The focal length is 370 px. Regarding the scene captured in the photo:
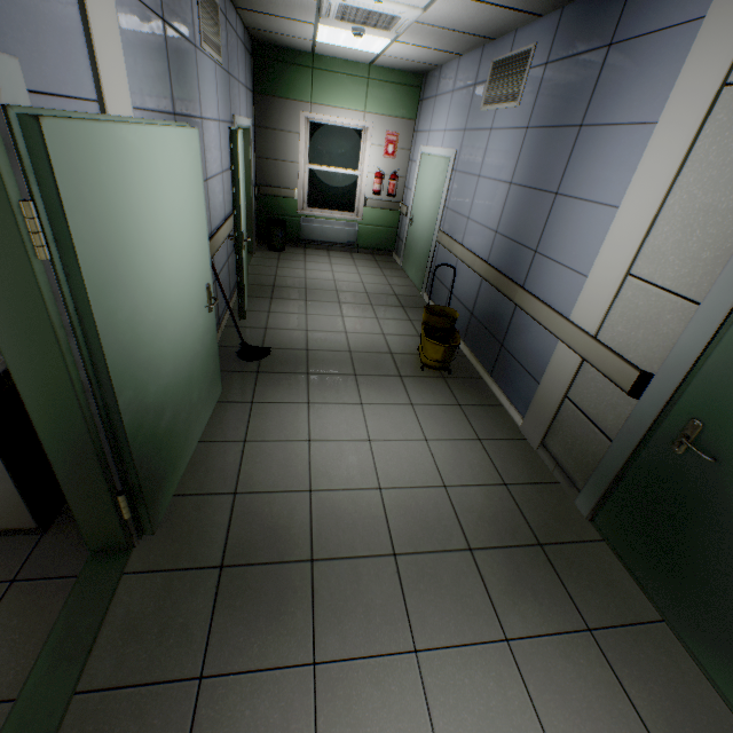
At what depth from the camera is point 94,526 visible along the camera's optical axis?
6.22ft

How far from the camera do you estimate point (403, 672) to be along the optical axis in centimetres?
174

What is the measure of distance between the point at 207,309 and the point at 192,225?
641 mm

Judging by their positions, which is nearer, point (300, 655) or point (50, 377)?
point (50, 377)

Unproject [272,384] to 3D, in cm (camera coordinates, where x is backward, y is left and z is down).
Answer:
(-357, 92, 17)

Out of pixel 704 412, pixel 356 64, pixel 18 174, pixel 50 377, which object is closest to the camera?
pixel 18 174

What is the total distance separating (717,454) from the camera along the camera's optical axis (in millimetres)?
1867

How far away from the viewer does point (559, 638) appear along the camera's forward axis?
1.96 meters

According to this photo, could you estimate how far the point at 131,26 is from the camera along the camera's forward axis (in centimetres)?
186

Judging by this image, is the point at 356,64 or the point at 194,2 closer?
the point at 194,2

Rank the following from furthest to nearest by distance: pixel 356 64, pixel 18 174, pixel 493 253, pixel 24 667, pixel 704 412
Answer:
pixel 356 64 → pixel 493 253 → pixel 704 412 → pixel 24 667 → pixel 18 174

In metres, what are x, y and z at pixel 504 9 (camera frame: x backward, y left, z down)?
(-3.31, -1.25, -3.22)

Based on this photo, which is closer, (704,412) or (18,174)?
(18,174)

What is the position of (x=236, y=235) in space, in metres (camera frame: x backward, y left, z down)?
(-4.04, 1.43, -1.45)

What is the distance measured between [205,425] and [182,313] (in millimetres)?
1039

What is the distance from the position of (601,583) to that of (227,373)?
338 centimetres

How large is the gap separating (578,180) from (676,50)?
2.74 feet

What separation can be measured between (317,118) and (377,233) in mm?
2377

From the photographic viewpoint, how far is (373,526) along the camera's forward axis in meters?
2.39

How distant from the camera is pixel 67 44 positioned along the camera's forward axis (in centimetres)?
136

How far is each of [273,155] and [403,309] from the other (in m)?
4.15

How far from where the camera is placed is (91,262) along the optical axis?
137cm

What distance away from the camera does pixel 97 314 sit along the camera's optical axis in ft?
4.69
